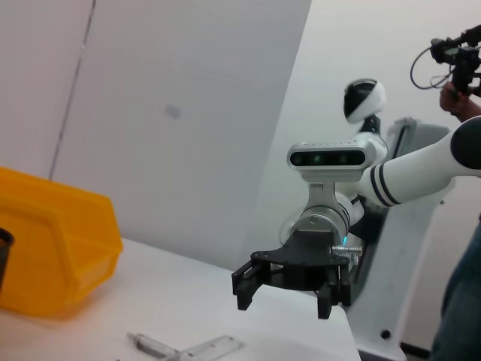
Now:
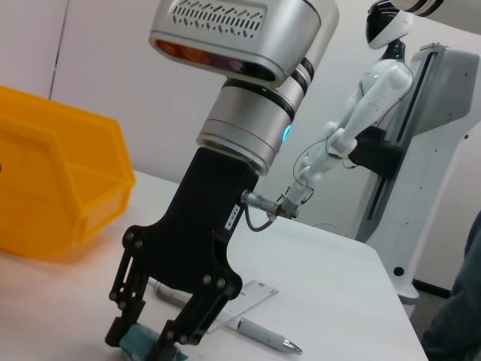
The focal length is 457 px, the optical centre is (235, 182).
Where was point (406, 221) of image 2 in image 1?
[391, 285]
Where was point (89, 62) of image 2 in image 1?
[86, 143]
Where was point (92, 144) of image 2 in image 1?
[86, 216]
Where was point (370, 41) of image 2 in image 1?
[347, 116]
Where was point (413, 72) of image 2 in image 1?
[388, 144]
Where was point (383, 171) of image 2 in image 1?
[365, 236]
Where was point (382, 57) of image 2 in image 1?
[360, 130]
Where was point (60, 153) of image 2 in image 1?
[60, 226]
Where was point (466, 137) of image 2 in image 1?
[441, 202]
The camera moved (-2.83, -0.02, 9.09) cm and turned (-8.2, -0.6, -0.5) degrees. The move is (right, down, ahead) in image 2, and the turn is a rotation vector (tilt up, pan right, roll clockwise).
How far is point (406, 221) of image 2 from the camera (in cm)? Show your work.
In image 1: (391, 285)
Lens distortion: small
With the camera's turn undone = (391, 285) rotated by (8.2, 0.6, 0.5) degrees = (392, 220)
Parallax in x = 392 − 406 = -14 px
Pixels from centre = 392 − 235 = 157 px
Depth = (focal length × move right − pixels from centre × move ahead) / parallax = (457 × (-2.83) − 157 × 9.09) / (-14) = (-1293.31 − 1427.13) / (-14) = -2720.44 / (-14) = 194.3 cm
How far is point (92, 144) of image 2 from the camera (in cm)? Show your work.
In image 1: (86, 216)
Lens distortion: small
With the camera's turn undone = (86, 216) rotated by (8.2, 0.6, 0.5) degrees = (91, 149)
Parallax in y = 149 − 144 = 5 px, too small to triangulate
Depth ≈ 49.6 cm
